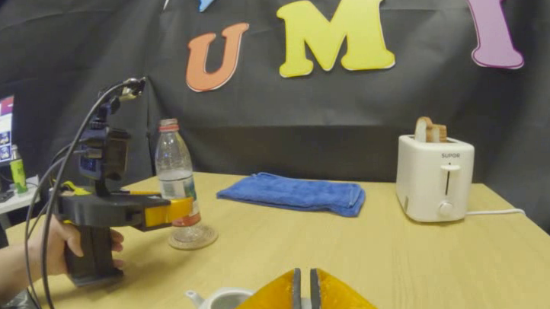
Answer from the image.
Find which of the spot at (478, 116) and the worktop at (428, 273) lies farther from the camera.
the spot at (478, 116)

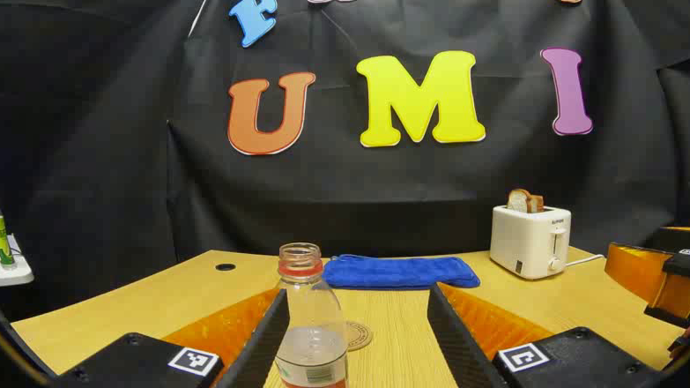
Find which of the folded blue cloth at (401, 272) and the round coaster at (358, 335) lies farther from the camera.
the folded blue cloth

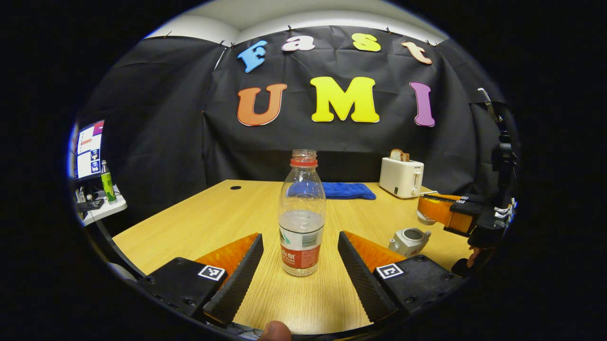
Find which of the spot at (352, 223) and the spot at (421, 137) lies farther from the camera.
the spot at (421, 137)

